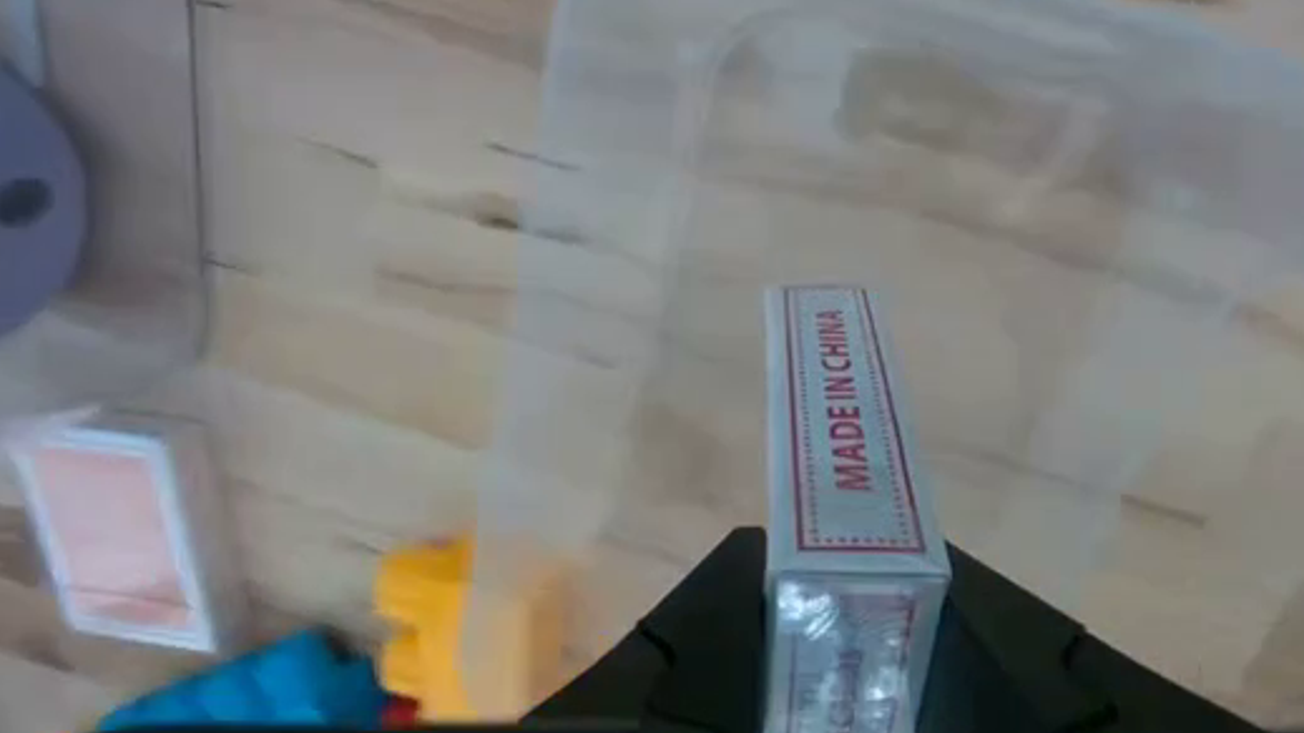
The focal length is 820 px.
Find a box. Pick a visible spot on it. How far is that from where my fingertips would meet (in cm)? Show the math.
Where the fingertips would meet: pixel (841, 563), depth: about 10.9 cm
Box: pixel (855, 556), depth: about 8.2 cm
Forward = object depth - fingertip depth = 8.2 - 10.9 = -2.7 cm
Right of the fingertips: about -0.1 cm
Down from the fingertips: about -0.5 cm
Distance = sqrt(forward^2 + right^2 + down^2) = sqrt((-2.7)^2 + (-0.1)^2 + (-0.5)^2) = 2.7 cm
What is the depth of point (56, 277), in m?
0.269
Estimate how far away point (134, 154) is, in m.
0.267
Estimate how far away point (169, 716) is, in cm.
32.0
